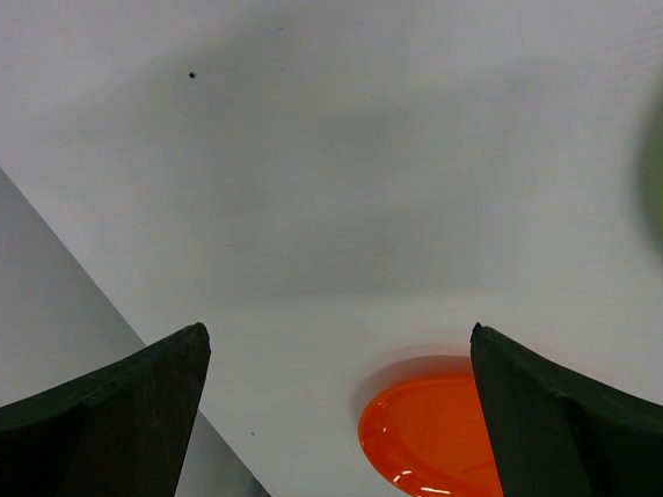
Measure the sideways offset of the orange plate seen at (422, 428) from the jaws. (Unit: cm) right by 4.9 centimetres
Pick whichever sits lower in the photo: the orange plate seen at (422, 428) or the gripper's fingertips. the orange plate seen at (422, 428)
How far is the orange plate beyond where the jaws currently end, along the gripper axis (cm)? 3.5 centimetres
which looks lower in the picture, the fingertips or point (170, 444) point (170, 444)
